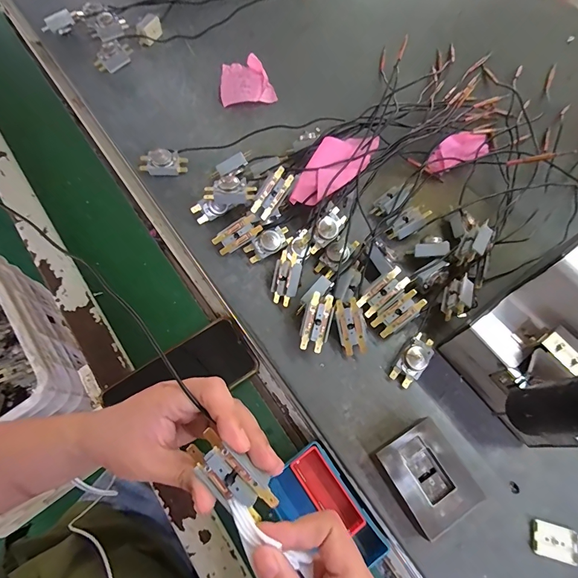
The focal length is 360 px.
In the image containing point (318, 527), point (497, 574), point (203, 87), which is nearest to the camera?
point (318, 527)

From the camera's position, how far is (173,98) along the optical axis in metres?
0.529

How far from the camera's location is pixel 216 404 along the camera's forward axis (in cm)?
22.5

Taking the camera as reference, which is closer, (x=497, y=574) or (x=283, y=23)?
(x=497, y=574)

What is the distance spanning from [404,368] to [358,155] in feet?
0.826

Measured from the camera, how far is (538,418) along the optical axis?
0.785 feet

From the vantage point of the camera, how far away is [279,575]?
0.192 m

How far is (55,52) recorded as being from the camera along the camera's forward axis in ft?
1.896

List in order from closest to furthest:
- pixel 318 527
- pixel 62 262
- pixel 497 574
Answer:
pixel 318 527
pixel 497 574
pixel 62 262

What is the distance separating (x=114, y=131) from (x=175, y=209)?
6.02 inches

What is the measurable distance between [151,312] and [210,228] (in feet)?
0.420

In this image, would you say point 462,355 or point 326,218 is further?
point 326,218

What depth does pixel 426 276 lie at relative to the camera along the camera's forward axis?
1.337 feet

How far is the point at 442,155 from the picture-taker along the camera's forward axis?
465 mm

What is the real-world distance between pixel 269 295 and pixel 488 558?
1.054ft

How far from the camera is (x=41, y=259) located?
18.06 inches

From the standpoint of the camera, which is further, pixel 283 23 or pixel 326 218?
pixel 283 23

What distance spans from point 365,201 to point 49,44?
0.553 metres

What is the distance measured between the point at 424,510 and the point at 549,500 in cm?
13.1

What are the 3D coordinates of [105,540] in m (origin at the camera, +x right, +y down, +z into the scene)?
(-0.203, 0.279, 0.403)

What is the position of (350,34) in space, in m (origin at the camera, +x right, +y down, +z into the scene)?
(0.112, -0.461, 0.659)

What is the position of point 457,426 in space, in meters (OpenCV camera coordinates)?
(0.173, 0.141, 0.373)

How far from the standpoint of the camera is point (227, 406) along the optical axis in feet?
0.737
